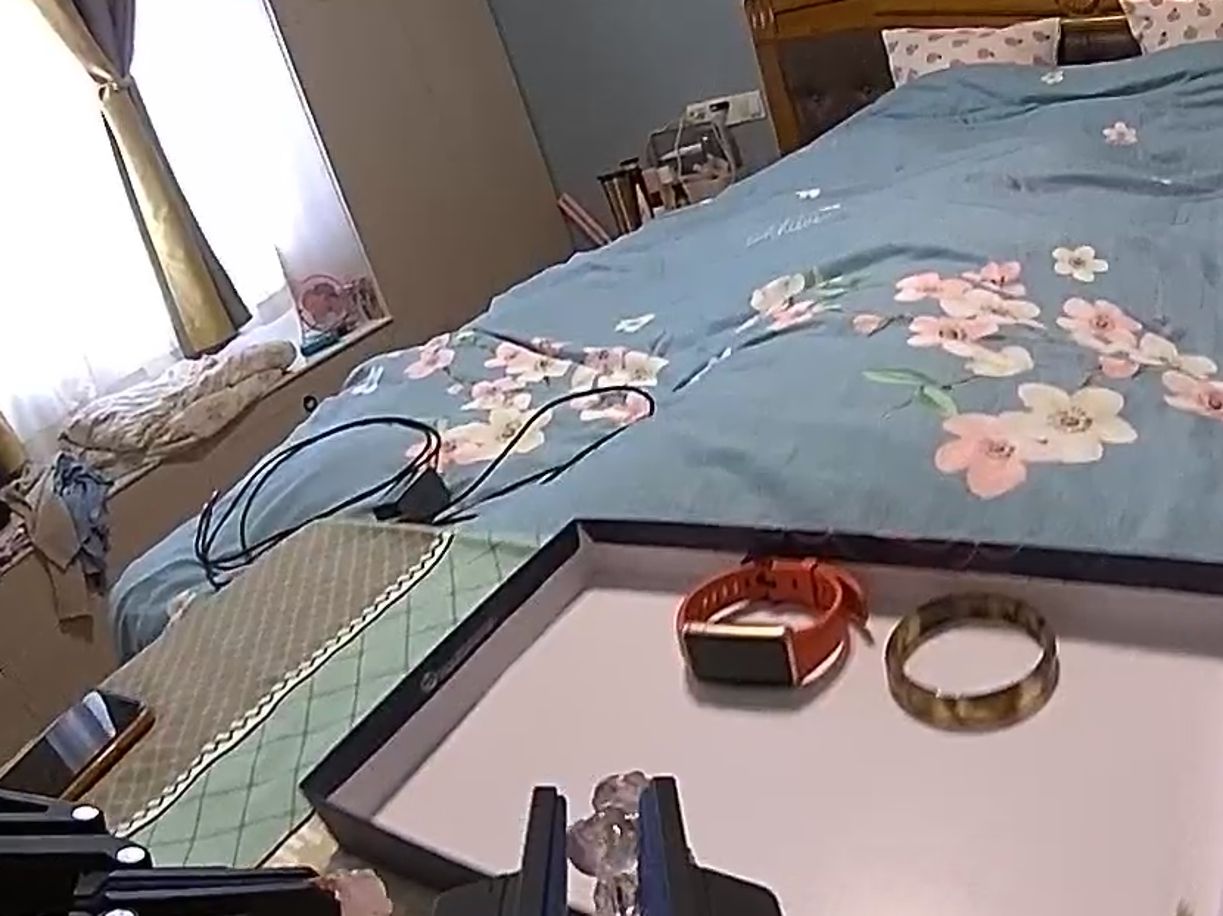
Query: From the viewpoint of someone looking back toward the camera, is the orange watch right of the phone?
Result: no
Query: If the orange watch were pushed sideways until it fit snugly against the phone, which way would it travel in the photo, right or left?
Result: left
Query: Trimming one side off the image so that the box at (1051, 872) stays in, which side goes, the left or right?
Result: left
